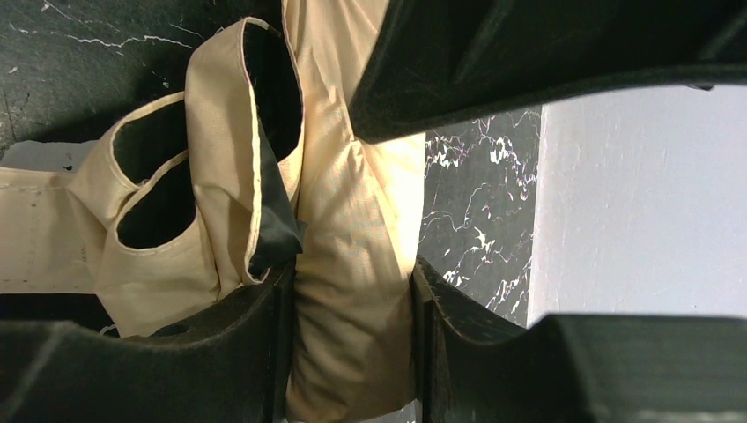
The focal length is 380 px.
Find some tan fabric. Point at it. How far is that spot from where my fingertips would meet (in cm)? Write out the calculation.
Where the fingertips would meet: at (354, 260), depth ≈ 14.9 cm
Tan fabric: at (361, 178), depth ≈ 11.4 cm
Ahead = object depth - fingertip depth = 11.4 - 14.9 = -3.5 cm
Right of the fingertips ≈ 0.4 cm
Down from the fingertips ≈ -2.9 cm
Total distance = sqrt(ahead^2 + right^2 + down^2) = sqrt((-3.5)^2 + 0.4^2 + (-2.9)^2) = 4.6 cm
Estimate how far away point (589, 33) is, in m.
0.076
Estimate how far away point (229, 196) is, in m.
0.097
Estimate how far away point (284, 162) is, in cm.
10.9
